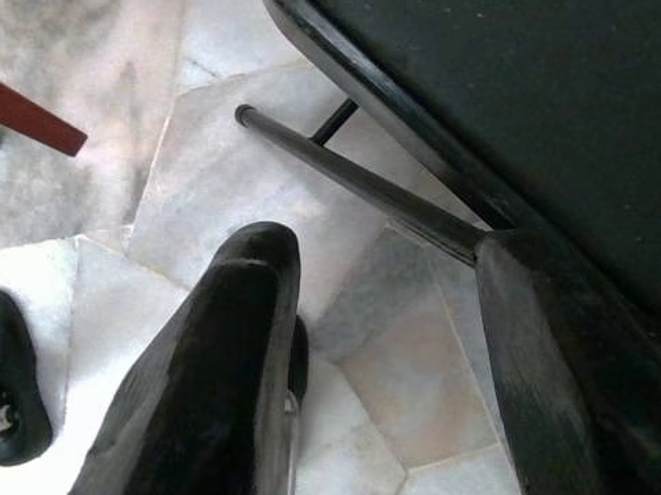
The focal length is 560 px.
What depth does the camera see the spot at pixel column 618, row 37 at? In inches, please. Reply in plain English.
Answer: The z-distance from the camera to the spot at pixel column 618, row 37 is 9.5 in.
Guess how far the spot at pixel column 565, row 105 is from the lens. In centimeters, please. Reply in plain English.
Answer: The spot at pixel column 565, row 105 sits 24.3 cm from the camera.
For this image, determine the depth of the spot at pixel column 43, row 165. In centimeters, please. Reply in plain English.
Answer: The distance from the camera to the spot at pixel column 43, row 165 is 64.2 cm.
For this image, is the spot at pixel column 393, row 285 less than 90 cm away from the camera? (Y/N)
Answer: Y.
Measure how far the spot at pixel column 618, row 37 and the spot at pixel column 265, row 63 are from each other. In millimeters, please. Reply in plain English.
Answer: Measured in 3D, the distance from the spot at pixel column 618, row 37 to the spot at pixel column 265, row 63 is 469 mm.
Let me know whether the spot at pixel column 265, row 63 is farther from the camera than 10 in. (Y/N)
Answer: Y.
